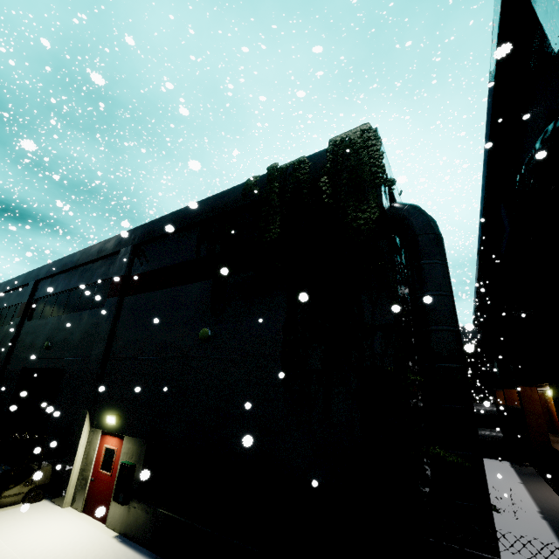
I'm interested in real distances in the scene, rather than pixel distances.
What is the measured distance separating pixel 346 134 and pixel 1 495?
15631 millimetres

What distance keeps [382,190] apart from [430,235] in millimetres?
1767

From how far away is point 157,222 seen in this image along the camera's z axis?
12328 millimetres

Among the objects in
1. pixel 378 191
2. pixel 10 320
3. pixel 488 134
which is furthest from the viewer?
pixel 10 320

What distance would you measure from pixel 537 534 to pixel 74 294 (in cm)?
2232

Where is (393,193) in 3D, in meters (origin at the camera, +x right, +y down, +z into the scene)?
(3.52, -2.66, 8.63)

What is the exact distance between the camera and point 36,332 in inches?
632

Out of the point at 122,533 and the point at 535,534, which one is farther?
the point at 535,534

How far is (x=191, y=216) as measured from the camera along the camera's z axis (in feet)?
36.2

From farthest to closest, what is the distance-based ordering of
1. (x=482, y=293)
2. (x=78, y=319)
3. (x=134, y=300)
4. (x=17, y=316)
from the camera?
(x=482, y=293) > (x=17, y=316) > (x=78, y=319) > (x=134, y=300)

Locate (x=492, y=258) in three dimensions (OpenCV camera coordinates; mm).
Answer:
(17085, -1649, 22453)

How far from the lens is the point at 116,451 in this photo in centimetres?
925

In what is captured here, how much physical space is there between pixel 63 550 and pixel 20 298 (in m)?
18.5

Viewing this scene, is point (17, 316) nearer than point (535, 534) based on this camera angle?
No

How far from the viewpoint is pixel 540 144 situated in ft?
18.6

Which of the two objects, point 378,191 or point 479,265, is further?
point 479,265

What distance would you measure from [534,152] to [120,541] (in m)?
13.9

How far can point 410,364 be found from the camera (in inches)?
320

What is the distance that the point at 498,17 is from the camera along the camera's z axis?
859 centimetres

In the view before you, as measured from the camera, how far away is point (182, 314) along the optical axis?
971cm

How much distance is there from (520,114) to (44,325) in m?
25.3

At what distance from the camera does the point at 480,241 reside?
68.3 feet

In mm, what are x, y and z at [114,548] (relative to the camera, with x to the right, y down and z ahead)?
(-4326, 7057, 7344)
